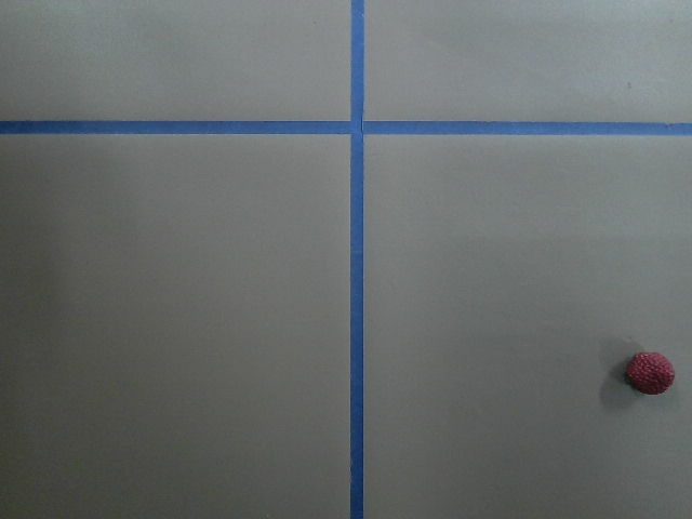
From this vantage point, how far off is the spot at (213, 207)? Tell me briefly.
Answer:
I'd say 37.4 centimeters.
Where along the depth axis is the spot at (607, 178), counting from the camera? Tell me briefly.
Answer:
The spot at (607, 178) sits about 37.5 centimeters away.
Tell me the distance from the viewpoint to the spot at (235, 469). Tell me briefly.
Answer:
That's 37.6 centimeters.
